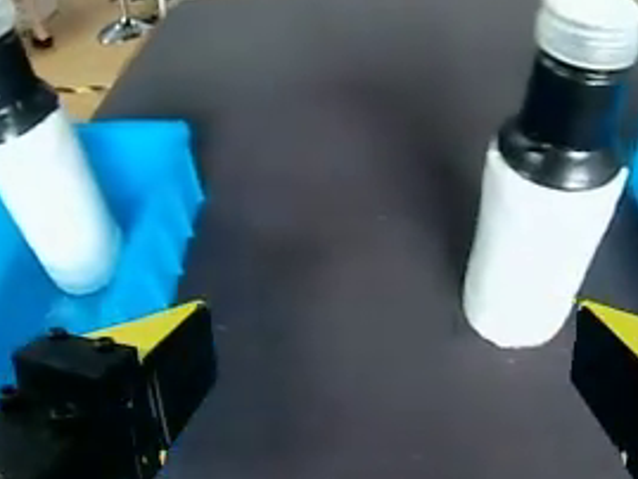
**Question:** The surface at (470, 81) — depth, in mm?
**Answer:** Estimated at 463 mm.

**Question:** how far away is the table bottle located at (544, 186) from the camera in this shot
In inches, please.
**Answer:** Approximately 7 in.

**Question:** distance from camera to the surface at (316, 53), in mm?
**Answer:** That's 525 mm.

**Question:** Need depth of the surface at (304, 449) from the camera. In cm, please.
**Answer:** Close to 25 cm.

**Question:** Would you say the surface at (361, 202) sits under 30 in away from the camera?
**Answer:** yes

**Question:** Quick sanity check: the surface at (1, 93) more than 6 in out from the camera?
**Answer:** yes

